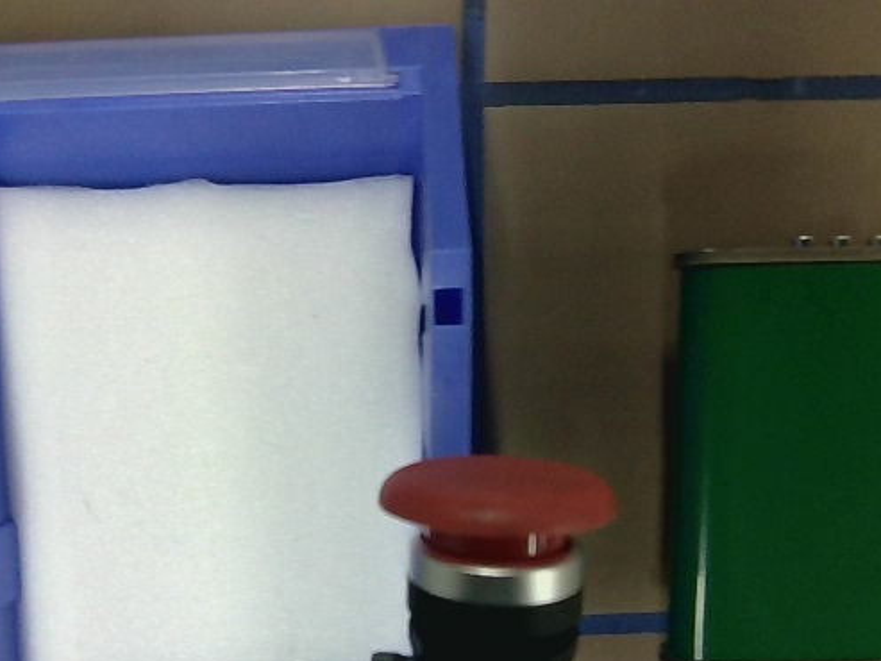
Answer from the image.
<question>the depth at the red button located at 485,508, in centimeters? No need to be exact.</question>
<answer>~13 centimeters</answer>
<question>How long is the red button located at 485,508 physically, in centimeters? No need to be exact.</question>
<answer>~4 centimeters</answer>
